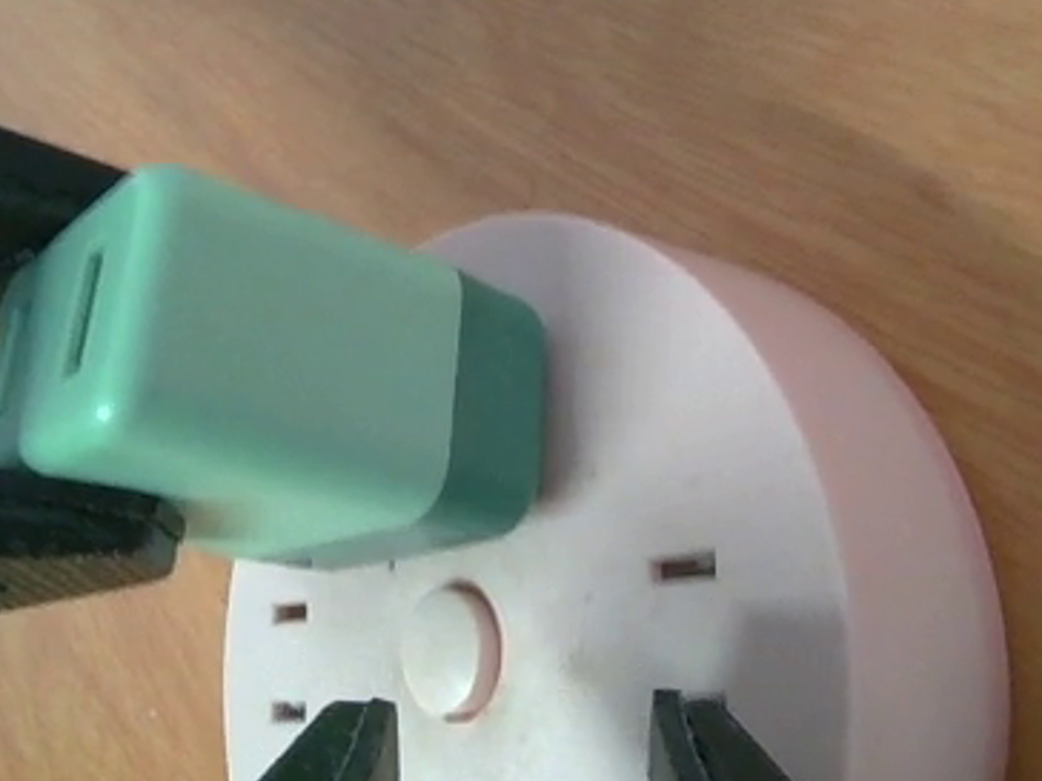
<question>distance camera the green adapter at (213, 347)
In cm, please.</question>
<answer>The green adapter at (213, 347) sits about 9.2 cm away.</answer>
